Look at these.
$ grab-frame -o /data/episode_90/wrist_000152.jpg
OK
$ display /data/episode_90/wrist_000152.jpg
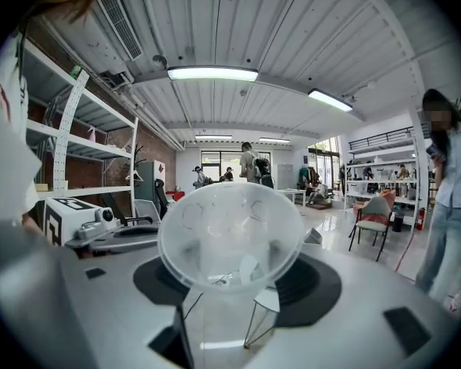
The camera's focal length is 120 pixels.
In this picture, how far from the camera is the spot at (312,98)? 6.4 feet
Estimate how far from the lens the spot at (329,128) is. 10.4 feet
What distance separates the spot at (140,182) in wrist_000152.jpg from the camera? 6.7 feet
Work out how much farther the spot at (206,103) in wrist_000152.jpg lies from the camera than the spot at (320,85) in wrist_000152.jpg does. 3.0 feet
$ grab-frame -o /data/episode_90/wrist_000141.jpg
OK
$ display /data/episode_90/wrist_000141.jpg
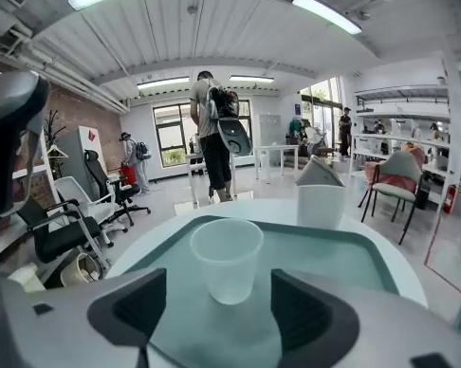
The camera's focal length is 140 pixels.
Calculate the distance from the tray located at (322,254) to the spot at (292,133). 20.6 feet
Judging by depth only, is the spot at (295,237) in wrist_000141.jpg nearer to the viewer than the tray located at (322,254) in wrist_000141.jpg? No
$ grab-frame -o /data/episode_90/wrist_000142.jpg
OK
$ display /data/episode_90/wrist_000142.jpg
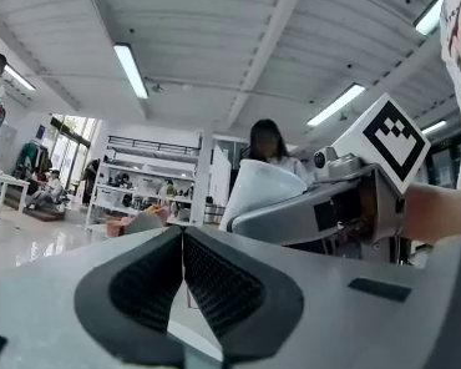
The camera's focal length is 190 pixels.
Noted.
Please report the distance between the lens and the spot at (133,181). 11.4 feet
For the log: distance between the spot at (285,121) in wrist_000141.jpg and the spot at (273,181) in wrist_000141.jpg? 11.6 feet
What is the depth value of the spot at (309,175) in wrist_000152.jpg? 17.7 feet
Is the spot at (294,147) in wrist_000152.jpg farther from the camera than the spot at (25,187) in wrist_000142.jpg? Yes
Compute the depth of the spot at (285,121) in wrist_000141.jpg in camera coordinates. 18.1 feet
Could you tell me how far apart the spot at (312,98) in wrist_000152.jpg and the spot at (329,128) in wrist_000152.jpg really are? 6.8 feet
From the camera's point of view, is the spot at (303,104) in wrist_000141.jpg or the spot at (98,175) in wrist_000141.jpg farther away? The spot at (303,104) in wrist_000141.jpg
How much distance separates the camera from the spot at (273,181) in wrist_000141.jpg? 10.8 feet
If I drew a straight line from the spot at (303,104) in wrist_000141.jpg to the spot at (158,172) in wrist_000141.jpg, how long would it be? 21.6 feet
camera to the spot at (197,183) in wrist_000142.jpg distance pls 12.7 feet
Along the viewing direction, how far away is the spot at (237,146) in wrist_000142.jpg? 18.3 feet
